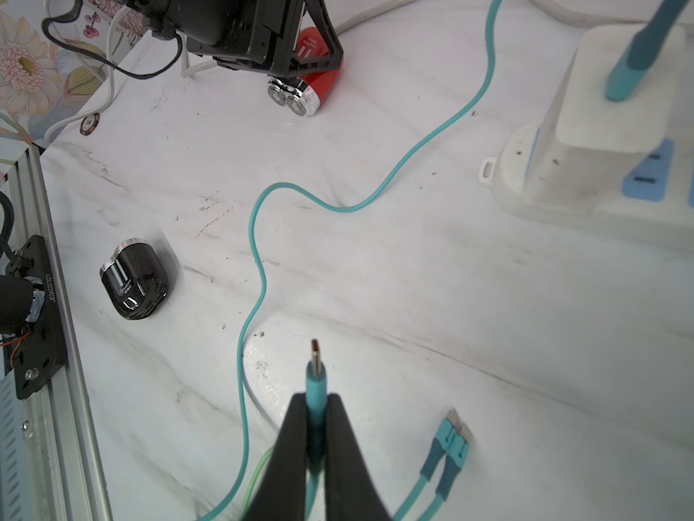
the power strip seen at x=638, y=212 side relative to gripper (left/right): right
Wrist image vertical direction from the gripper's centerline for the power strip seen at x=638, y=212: up
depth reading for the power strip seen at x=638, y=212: 14.4 centimeters
